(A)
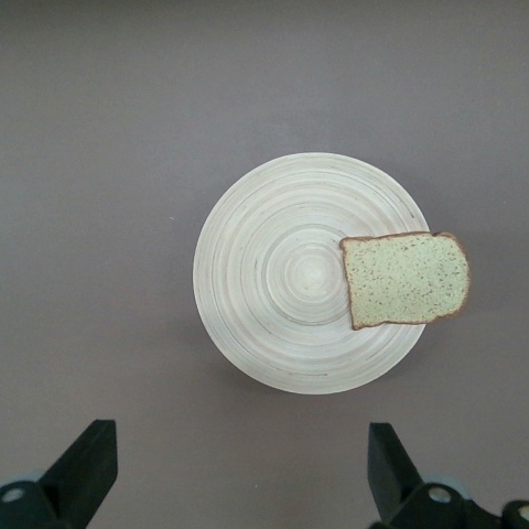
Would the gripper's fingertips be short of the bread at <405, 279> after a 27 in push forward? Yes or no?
No.
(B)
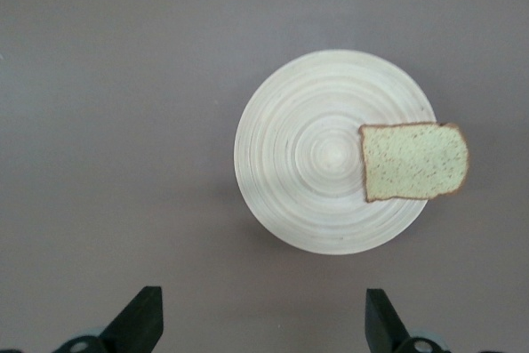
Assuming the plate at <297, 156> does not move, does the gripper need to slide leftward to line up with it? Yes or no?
No.
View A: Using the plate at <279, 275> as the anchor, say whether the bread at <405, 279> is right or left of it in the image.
Right.
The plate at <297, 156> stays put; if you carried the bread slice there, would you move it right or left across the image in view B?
Left.
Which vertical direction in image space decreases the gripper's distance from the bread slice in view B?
Up.
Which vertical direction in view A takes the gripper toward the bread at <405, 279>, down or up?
Up.
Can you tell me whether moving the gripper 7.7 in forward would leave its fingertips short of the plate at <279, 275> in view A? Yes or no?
Yes.
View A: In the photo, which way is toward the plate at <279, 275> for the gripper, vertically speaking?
Up.
